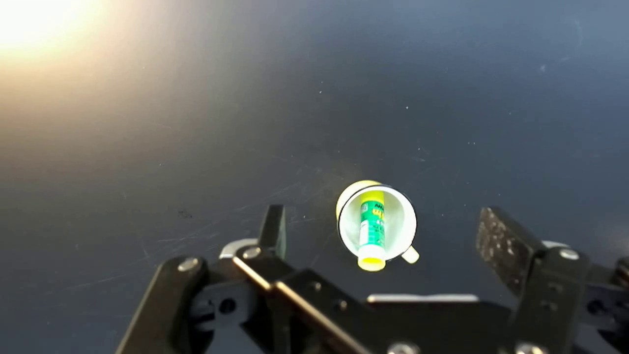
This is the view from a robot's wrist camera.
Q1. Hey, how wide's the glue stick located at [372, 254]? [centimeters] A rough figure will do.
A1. 3 cm.

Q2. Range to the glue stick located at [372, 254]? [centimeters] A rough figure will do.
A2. 40 cm.

